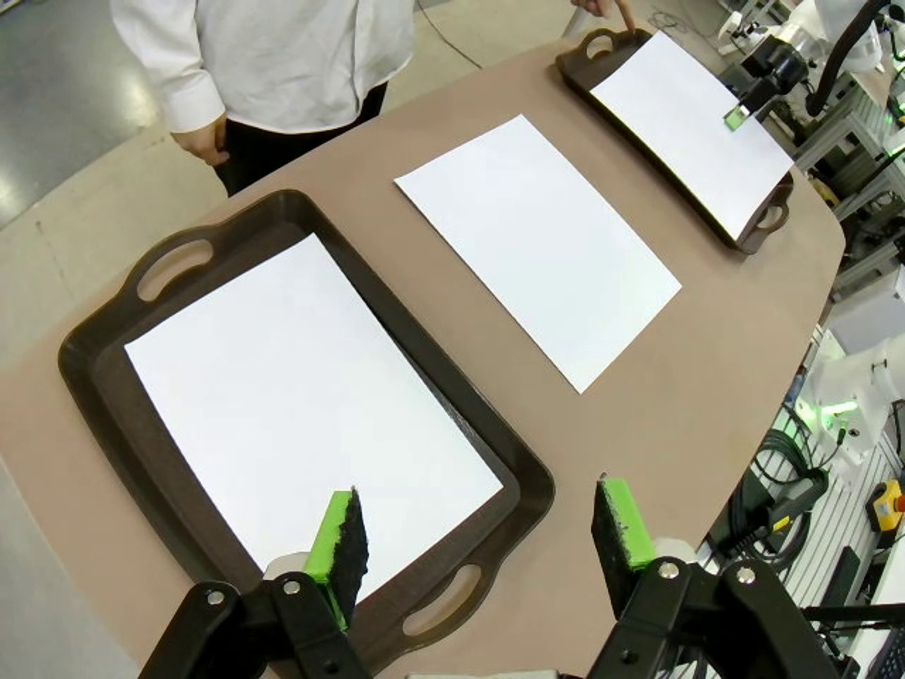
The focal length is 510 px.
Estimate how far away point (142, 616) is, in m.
0.332
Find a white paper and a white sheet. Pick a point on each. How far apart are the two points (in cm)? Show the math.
White paper: at (552, 248), depth: about 54.8 cm
White sheet: at (661, 92), depth: about 65.3 cm
Offset across the image: about 33.5 cm
Depth offset = 65.3 - 54.8 = 10.5 cm
Distance = sqrt(offset across the image^2 + depth offset^2) = sqrt(33.5^2 + 10.5^2) = 35.1 cm
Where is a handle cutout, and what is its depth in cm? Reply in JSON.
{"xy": [195, 253], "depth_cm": 43.9}
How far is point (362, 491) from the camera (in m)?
0.411
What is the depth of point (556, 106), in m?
0.633
